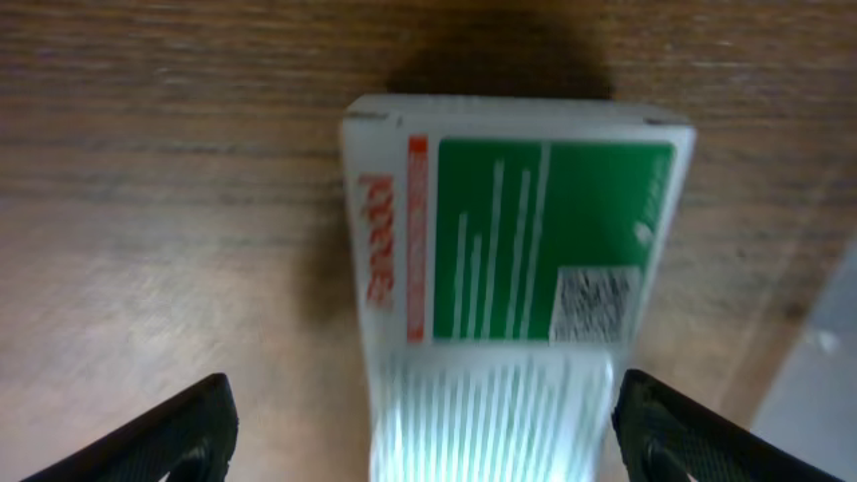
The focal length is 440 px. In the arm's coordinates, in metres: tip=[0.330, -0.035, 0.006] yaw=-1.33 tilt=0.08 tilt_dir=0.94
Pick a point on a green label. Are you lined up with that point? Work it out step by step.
Green label: at (549, 205)
Going straight down, the gripper lands at: (425, 395)
Error right in the picture ≈ 0.019 m
Error up in the picture ≈ 0.049 m
Picture right, in the arm's axes = (cos(yaw), sin(yaw)) = (cos(-1.33), sin(-1.33)) = (0.238, -0.971)
Picture up, in the arm's axes = (-sin(yaw), cos(yaw)) = (0.971, 0.238)
Move = error right * picture right + error up * picture up = 0.019 * (0.238, -0.971) + 0.049 * (0.971, 0.238) = (0.052, -0.007) m
New position = tip + move = (0.330, -0.035) + (0.052, -0.007) = (0.382, -0.042) m
Distance to move = sqrt(0.052^2 + (-0.007)^2) = 0.052 m
Lined up (within 0.02 m)? 0.052 >= 0.02, so no
